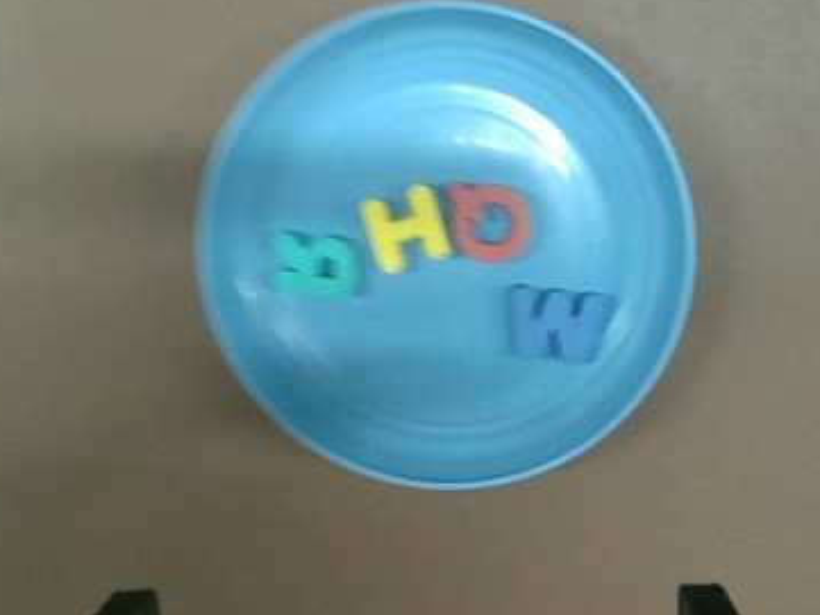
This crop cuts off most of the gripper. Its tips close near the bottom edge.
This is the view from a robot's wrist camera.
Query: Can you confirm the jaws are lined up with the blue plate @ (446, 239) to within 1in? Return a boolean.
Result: False
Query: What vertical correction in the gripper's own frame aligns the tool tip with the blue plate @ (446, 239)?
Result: 2.1in up
